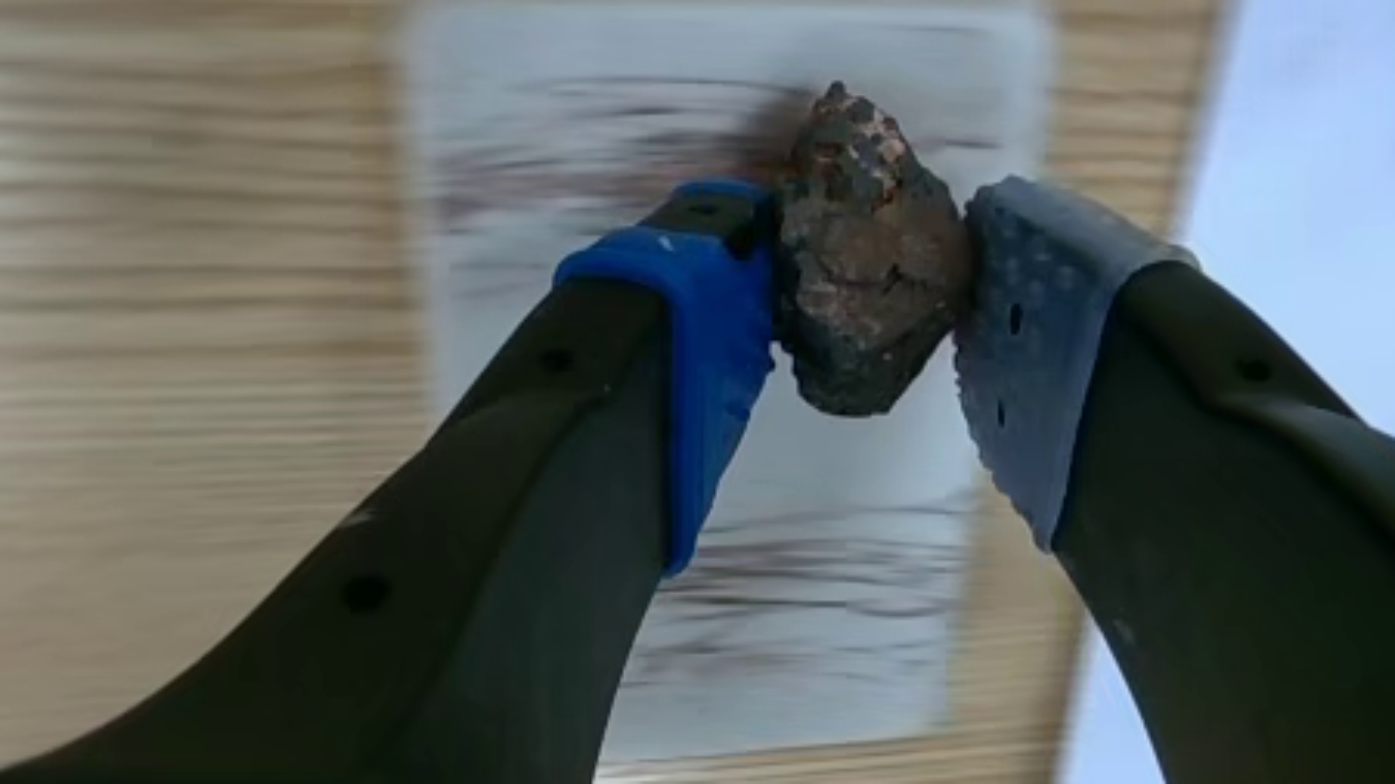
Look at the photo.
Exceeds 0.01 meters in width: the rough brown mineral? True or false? True.
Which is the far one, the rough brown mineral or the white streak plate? The rough brown mineral.
